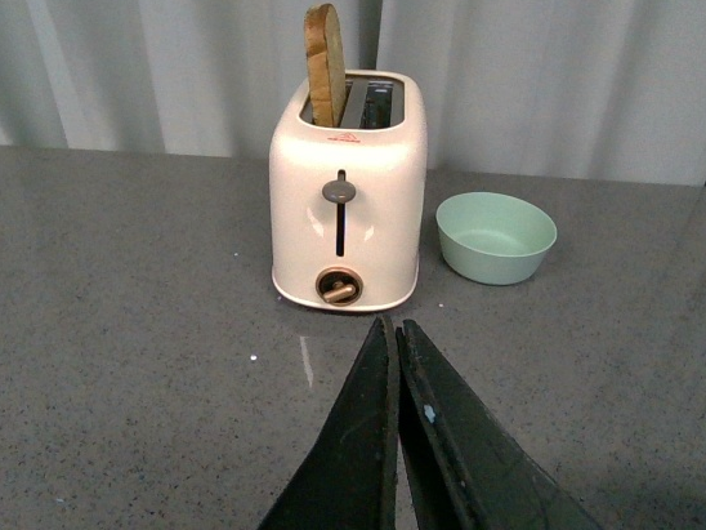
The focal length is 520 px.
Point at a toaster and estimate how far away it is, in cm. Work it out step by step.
Position in the image: (347, 182)
Endpoints: (269, 190), (423, 190)
Span in the image = 423 − 269 = 154 px
Physical span ≈ 12.0 cm
Distance = focal length × physical span / span in the image = 520 × 12.0 / 154 = 40.5 cm
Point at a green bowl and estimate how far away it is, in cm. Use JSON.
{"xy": [495, 236], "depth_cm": 57.3}
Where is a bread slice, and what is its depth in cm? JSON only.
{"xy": [324, 40], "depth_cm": 41.1}
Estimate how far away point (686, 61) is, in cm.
61.9
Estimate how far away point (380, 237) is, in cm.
40.3
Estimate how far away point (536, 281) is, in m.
0.511
